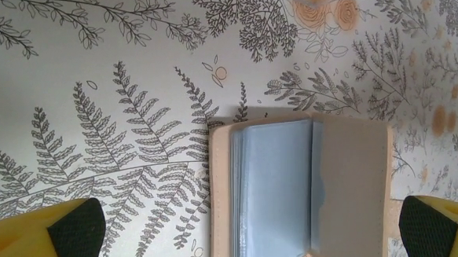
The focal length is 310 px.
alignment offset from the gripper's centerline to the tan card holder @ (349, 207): Right: 2.3 inches and down: 2.5 inches.
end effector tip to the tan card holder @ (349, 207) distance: 4.2 inches.
